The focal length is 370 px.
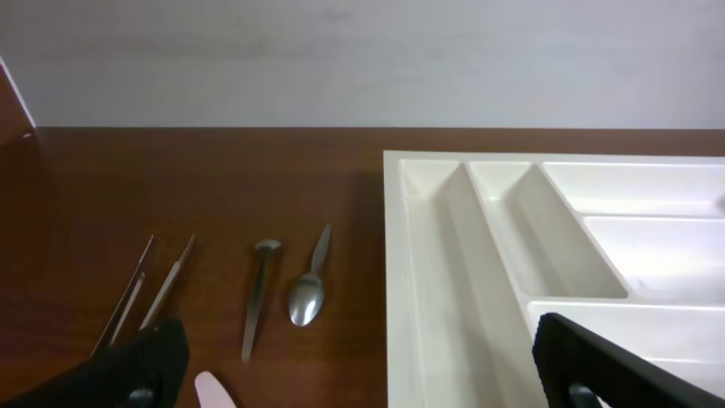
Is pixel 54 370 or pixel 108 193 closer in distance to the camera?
pixel 54 370

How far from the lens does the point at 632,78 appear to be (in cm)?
57.4

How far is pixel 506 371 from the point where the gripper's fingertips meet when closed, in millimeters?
207

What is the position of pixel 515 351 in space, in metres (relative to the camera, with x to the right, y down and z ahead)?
(0.104, 0.101, 0.251)

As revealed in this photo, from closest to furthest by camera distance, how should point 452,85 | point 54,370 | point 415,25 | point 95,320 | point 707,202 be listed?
point 54,370 → point 95,320 → point 707,202 → point 415,25 → point 452,85

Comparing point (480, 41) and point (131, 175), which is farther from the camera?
point (480, 41)

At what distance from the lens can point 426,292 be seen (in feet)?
1.07

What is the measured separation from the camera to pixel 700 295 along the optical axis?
12.57 inches

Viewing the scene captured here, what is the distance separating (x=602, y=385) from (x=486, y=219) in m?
0.27

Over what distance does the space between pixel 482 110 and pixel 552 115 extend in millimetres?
119

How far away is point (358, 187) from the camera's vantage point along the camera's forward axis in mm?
463

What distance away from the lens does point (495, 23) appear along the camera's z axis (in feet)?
1.75

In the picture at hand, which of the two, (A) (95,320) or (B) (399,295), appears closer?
(B) (399,295)

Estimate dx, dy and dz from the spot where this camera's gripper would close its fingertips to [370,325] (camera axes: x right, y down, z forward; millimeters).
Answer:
(7, 63, 198)

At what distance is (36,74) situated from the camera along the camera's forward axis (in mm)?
575

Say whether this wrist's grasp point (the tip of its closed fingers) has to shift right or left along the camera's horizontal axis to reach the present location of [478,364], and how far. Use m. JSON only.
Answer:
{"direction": "right", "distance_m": 0.086}

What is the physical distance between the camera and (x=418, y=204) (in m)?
0.44

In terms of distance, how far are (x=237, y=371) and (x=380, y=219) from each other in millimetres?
211

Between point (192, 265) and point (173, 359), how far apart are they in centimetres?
28.5

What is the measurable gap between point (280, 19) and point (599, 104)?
0.52 metres

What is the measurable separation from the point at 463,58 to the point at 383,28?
0.429 ft

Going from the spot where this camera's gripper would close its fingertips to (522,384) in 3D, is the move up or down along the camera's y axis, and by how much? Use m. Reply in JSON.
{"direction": "down", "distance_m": 0.083}

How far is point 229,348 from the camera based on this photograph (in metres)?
0.28

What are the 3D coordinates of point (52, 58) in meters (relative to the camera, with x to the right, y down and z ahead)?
(-0.481, -0.227, 0.562)

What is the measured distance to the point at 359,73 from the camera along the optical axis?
57.4cm

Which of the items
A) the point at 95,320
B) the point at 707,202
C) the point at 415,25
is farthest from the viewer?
the point at 415,25

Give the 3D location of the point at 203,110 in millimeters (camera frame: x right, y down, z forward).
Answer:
(-265, -156, 606)
